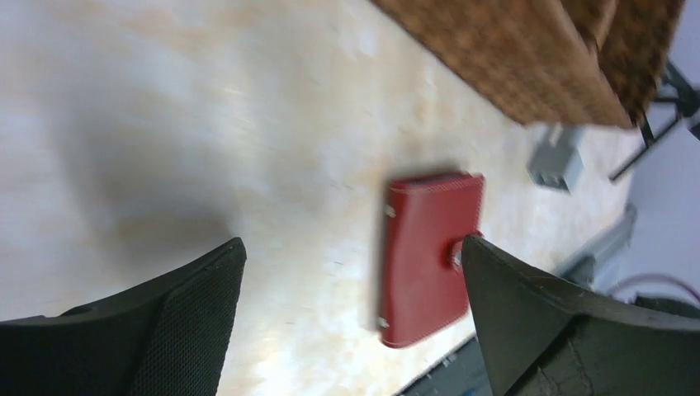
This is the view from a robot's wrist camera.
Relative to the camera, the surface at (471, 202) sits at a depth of 232 millimetres.
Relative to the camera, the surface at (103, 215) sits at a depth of 121 millimetres.
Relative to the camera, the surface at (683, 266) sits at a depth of 593 millimetres.
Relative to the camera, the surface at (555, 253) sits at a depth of 417 millimetres.
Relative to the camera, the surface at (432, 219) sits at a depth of 212 millimetres.
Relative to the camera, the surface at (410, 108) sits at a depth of 204 millimetres.
